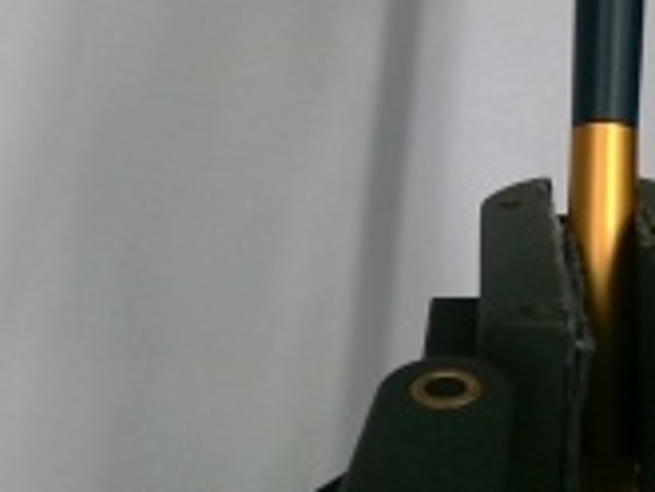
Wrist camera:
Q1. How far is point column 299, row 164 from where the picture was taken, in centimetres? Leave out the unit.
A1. 20.4

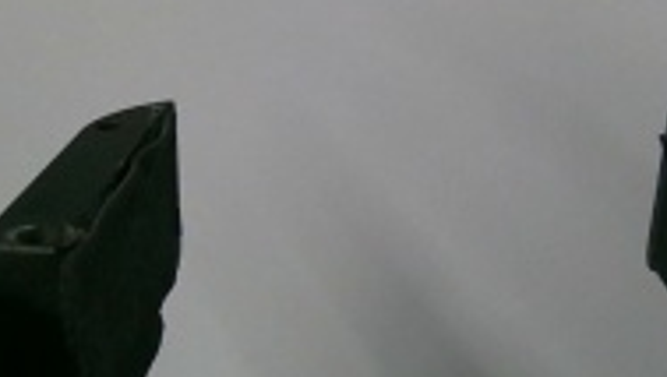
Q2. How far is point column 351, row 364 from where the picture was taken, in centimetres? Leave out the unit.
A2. 16.4

